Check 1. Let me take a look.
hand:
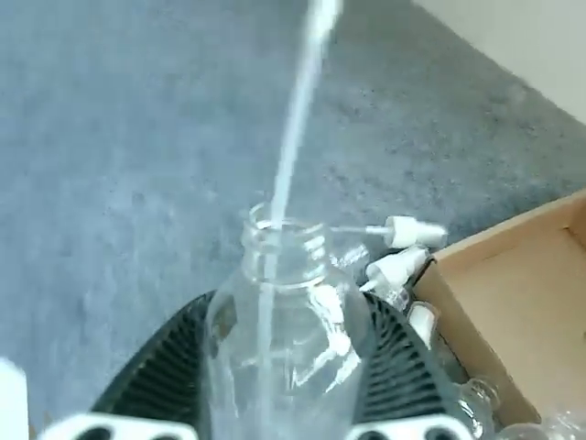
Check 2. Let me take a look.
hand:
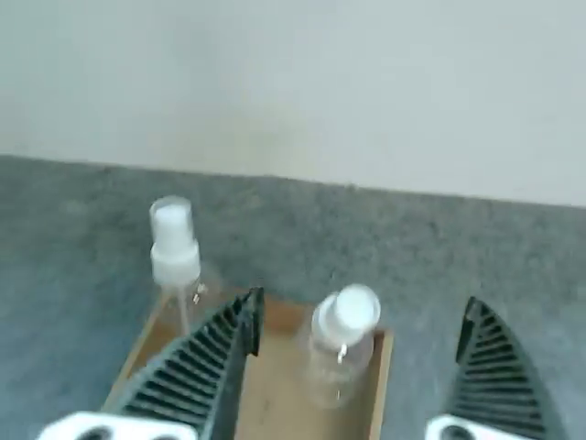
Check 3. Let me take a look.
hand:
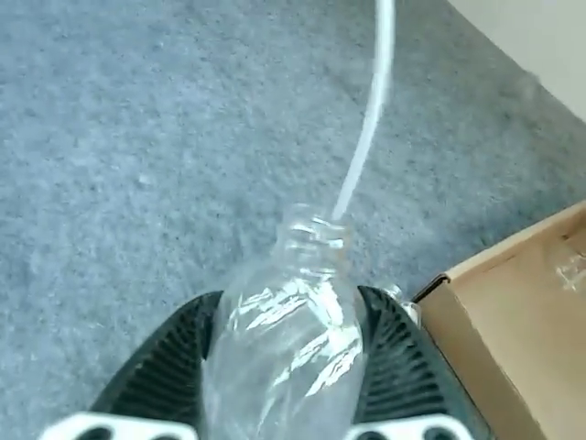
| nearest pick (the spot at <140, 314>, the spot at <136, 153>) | the spot at <140, 314> |
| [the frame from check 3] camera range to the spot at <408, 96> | 35.7cm |
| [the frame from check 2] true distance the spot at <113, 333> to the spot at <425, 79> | 29.0cm |
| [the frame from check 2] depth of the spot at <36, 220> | 36.5cm |
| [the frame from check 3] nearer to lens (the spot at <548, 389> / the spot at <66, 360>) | the spot at <66, 360> |
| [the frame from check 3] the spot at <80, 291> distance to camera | 21.4cm |
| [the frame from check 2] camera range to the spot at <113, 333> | 30.4cm |
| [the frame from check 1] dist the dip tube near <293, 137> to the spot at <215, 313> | 26.6cm |
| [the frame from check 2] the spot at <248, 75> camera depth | 31.0cm |
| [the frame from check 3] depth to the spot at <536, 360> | 24.7cm |
